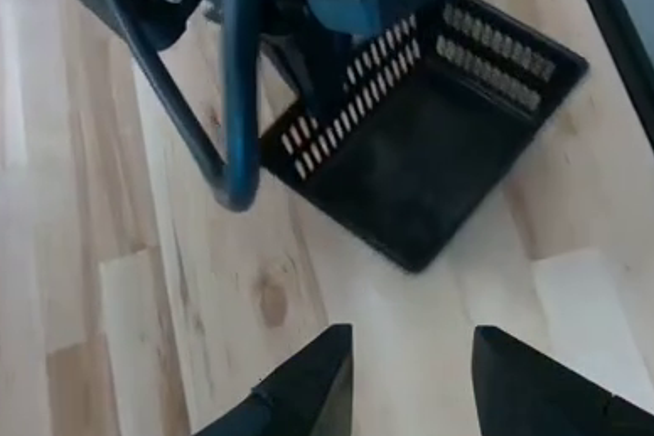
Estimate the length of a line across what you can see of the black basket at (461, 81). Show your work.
Physical size ≈ 15.0 cm
Opposite edges: (334, 218), (498, 13)
Size in pixels = sqrt((498 - 334)^2 + (218 - 13)^2) = 263 px
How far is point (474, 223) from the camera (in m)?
0.345
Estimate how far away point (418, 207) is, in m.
0.341
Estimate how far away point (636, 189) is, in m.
0.339
